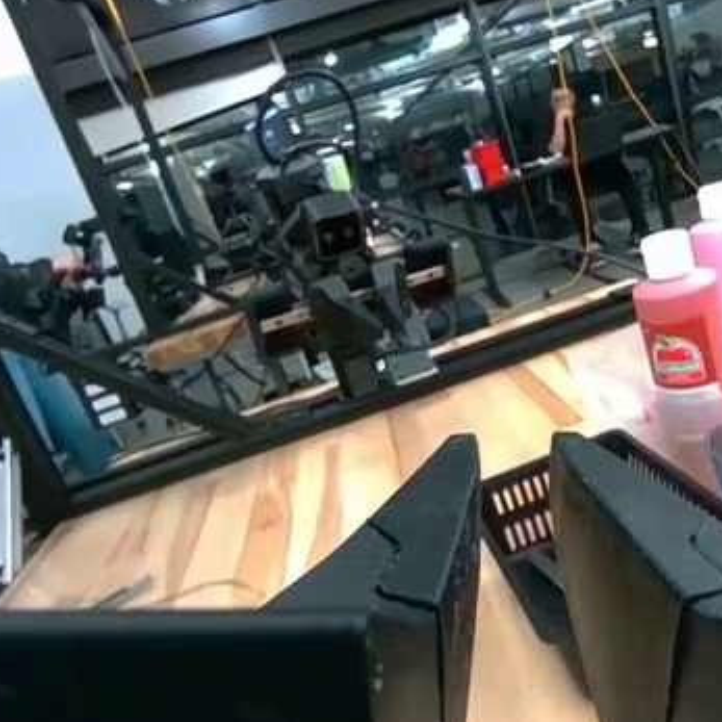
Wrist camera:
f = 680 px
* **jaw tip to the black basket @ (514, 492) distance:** 32.1 centimeters
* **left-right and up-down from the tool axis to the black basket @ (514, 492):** 2.2 centimeters right / 16.9 centimeters down
